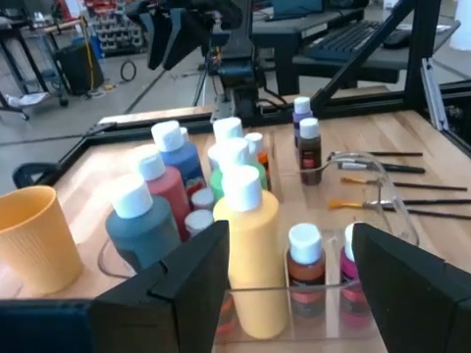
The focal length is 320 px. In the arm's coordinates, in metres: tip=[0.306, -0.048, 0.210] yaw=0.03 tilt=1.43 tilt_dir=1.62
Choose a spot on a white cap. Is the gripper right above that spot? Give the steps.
White cap: pixel (304, 235)
Where the gripper would land: below the image
Gap right in the image: about 0.016 m
Gap up in the image: about 0.118 m
Image right, in the arm's axes = (cos(yaw), sin(yaw)) = (cos(0.03), sin(0.03)) = (1.000, 0.030)
Image up, in the arm's axes = (-sin(yaw), cos(yaw)) = (-0.030, 1.000)
Move = gap right * image right + gap up * image up = 0.016 * (1.000, 0.030) + 0.118 * (-0.030, 1.000) = (0.012, 0.118) m
Target = tip + move = (0.306, -0.048) + (0.012, 0.118) = (0.318, 0.070) m
Length of the move = sqrt(0.012^2 + 0.118^2) = 0.119 m
Lined up (within 0.02 m)? 0.119 >= 0.02, so no
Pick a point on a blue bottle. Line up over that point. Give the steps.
Blue bottle: pixel (178, 151)
Where the gripper would land: below the image
Gap right in the image: about -0.100 m
Gap up in the image: about 0.204 m
Image right, in the arm's axes = (cos(yaw), sin(yaw)) = (cos(0.03), sin(0.03)) = (1.000, 0.030)
Image up, in the arm's axes = (-sin(yaw), cos(yaw)) = (-0.030, 1.000)
Move = gap right * image right + gap up * image up = -0.100 * (1.000, 0.030) + 0.204 * (-0.030, 1.000) = (-0.106, 0.201) m
Target = tip + move = (0.306, -0.048) + (-0.106, 0.201) = (0.200, 0.153) m
Length of the move = sqrt((-0.106)^2 + 0.201^2) = 0.227 m
Lined up before the move (within 0.02 m)? 0.227 >= 0.02, so no
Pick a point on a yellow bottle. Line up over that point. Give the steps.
Yellow bottle: pixel (247, 207)
Where the gripper would land: below the image
Gap right in the image: about -0.025 m
Gap up in the image: about 0.099 m
Image right, in the arm's axes = (cos(yaw), sin(yaw)) = (cos(0.03), sin(0.03)) = (1.000, 0.030)
Image up, in the arm's axes = (-sin(yaw), cos(yaw)) = (-0.030, 1.000)
Move = gap right * image right + gap up * image up = -0.025 * (1.000, 0.030) + 0.099 * (-0.030, 1.000) = (-0.028, 0.098) m
Target = tip + move = (0.306, -0.048) + (-0.028, 0.098) = (0.278, 0.050) m
Length of the move = sqrt((-0.028)^2 + 0.098^2) = 0.102 m
Lined up before the move (within 0.02 m)? 0.102 >= 0.02, so no
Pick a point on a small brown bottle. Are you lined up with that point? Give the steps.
Small brown bottle: pixel (309, 143)
Where the gripper would land: below the image
Gap right in the image: about 0.046 m
Gap up in the image: about 0.340 m
Image right, in the arm's axes = (cos(yaw), sin(yaw)) = (cos(0.03), sin(0.03)) = (1.000, 0.030)
Image up, in the arm's axes = (-sin(yaw), cos(yaw)) = (-0.030, 1.000)
Move = gap right * image right + gap up * image up = 0.046 * (1.000, 0.030) + 0.340 * (-0.030, 1.000) = (0.036, 0.341) m
Target = tip + move = (0.306, -0.048) + (0.036, 0.341) = (0.342, 0.293) m
Length of the move = sqrt(0.036^2 + 0.341^2) = 0.343 m
Lined up (within 0.02 m)? 0.343 >= 0.02, so no
